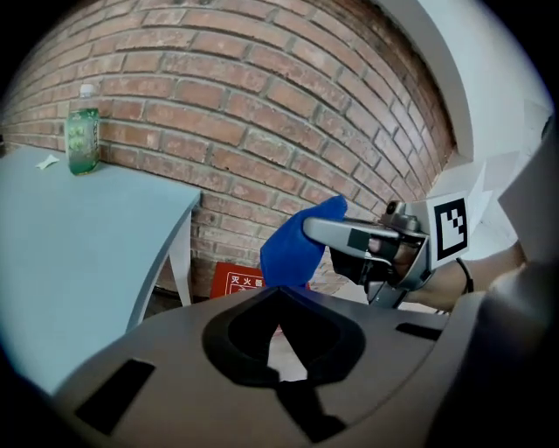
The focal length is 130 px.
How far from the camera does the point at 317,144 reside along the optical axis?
28.7cm

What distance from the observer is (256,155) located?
0.280m

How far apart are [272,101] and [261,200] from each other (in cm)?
23.8

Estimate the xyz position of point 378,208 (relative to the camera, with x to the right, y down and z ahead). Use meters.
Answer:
(0.388, -0.060, 0.457)

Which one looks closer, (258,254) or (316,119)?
(316,119)

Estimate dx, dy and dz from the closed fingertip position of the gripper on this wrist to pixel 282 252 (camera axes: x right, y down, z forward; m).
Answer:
(-0.007, -0.020, 0.040)

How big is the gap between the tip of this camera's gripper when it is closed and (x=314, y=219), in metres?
0.074

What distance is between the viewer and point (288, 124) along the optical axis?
251 millimetres

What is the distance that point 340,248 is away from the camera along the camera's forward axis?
135 mm

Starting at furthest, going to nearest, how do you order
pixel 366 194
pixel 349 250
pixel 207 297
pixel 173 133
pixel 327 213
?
pixel 207 297 > pixel 366 194 > pixel 173 133 > pixel 327 213 > pixel 349 250

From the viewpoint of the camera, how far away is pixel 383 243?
111 mm

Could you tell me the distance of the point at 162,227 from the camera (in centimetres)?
16.7

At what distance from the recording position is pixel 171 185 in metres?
0.249

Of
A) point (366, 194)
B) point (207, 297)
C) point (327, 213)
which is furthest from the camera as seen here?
point (207, 297)

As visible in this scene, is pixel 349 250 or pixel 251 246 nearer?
pixel 349 250

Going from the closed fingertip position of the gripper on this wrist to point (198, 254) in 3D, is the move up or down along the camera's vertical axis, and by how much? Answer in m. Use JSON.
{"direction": "down", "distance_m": 0.059}

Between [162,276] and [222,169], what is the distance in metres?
0.615

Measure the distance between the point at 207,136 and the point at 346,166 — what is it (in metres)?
0.357

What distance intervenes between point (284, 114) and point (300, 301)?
1.070ft

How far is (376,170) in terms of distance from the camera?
0.353 meters

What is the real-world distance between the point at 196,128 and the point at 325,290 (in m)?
1.034

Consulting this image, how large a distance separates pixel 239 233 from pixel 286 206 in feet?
0.547

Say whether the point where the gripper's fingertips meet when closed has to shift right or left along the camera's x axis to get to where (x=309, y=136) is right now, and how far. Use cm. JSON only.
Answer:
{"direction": "right", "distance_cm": 5.8}

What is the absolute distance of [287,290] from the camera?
0.096m

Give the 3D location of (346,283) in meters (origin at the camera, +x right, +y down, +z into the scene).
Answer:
(0.470, 0.432, 0.857)

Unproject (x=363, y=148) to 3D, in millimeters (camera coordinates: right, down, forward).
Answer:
(230, -211, 305)

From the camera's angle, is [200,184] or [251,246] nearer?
[200,184]
